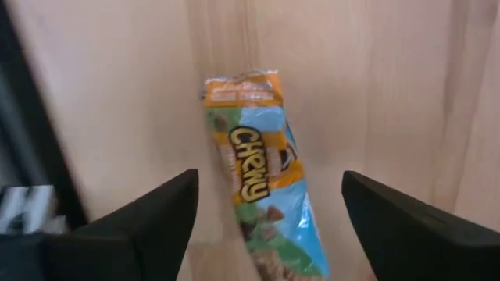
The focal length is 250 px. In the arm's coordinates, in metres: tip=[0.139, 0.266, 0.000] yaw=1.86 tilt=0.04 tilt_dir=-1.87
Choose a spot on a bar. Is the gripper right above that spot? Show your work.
Bar: pixel (262, 194)
Where the gripper would land: (273, 182)
Gap right in the picture ≈ -0.005 m
Gap up in the picture ≈ 0.000 m
Picture right, in the arm's axes = (cos(yaw), sin(yaw)) = (cos(1.86), sin(1.86)) = (-0.285, 0.958)
Picture up, in the arm's axes = (-sin(yaw), cos(yaw)) = (-0.958, -0.285)
Move = gap right × picture right + gap up × picture up = -0.005 × (-0.285, 0.958) + 0.000 × (-0.958, -0.285) = (0.001, -0.005) m
Goal = tip + move = (0.139, 0.266) + (0.001, -0.005) = (0.140, 0.261) m
Length of the move = √(0.001² + (-0.005)²) = 0.005 m
Lined up (within 0.02 m)? 0.005 < 0.02, so yes
